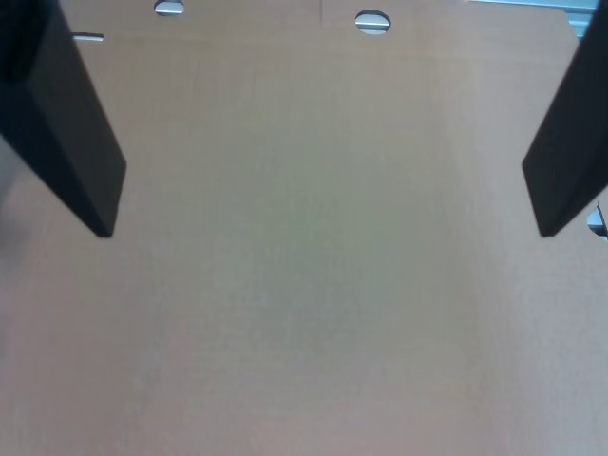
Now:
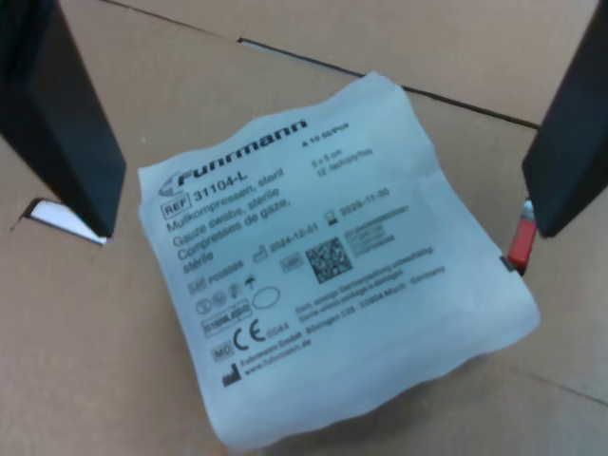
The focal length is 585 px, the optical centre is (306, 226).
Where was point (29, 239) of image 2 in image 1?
out of view
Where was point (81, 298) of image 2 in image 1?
out of view
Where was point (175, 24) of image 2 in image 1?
out of view
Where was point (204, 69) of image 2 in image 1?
out of view
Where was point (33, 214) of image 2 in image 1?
out of view
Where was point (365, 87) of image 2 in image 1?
out of view
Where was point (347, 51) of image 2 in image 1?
out of view
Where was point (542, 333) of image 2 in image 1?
out of view
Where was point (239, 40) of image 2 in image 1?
out of view
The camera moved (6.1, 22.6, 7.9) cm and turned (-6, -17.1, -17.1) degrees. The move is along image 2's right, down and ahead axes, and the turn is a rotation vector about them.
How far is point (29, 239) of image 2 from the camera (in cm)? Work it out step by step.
In image 1: out of view, so can't triangulate
Depth by eye ≈ 16.6 cm
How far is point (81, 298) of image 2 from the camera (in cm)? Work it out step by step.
In image 1: out of view, so can't triangulate
Depth by eye ≈ 15.8 cm
